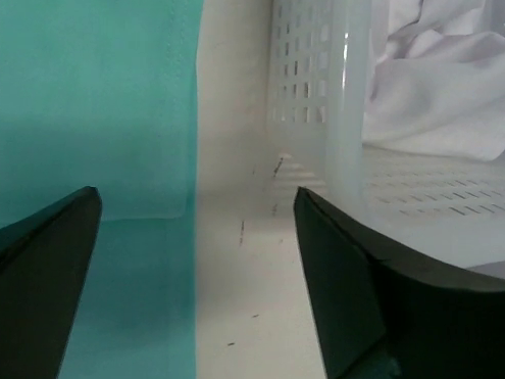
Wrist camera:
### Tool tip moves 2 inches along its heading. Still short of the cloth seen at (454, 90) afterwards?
yes

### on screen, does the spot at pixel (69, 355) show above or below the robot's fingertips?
In the photo, the spot at pixel (69, 355) is below the robot's fingertips.

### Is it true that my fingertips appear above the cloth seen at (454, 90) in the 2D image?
No.

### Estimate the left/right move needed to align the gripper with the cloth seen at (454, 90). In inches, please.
Estimate: 4.8 inches to the right.

